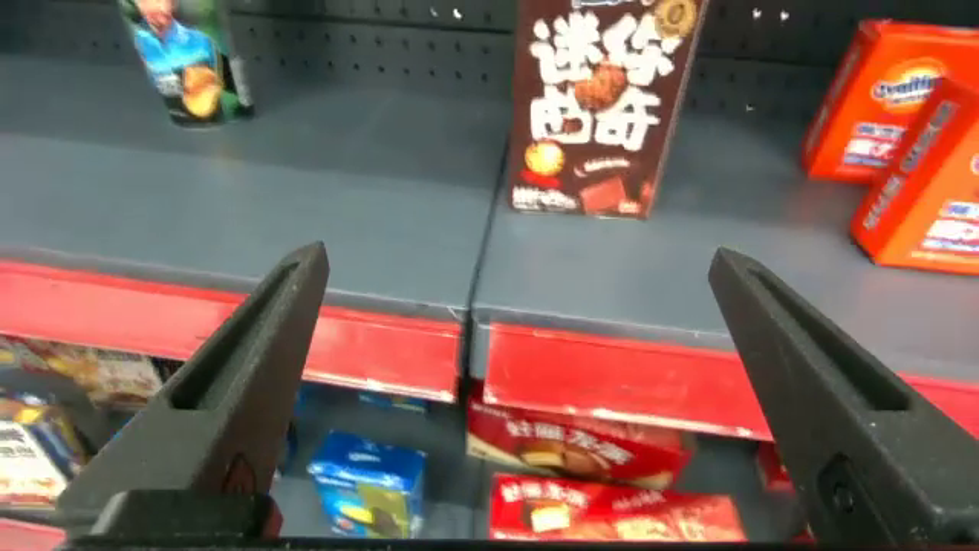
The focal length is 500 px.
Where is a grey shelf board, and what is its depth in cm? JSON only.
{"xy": [578, 274], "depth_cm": 25.5}
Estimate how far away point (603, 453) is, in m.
0.53
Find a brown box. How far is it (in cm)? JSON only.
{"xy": [603, 48], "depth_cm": 24.0}
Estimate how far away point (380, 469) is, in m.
0.46
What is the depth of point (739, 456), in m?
0.60
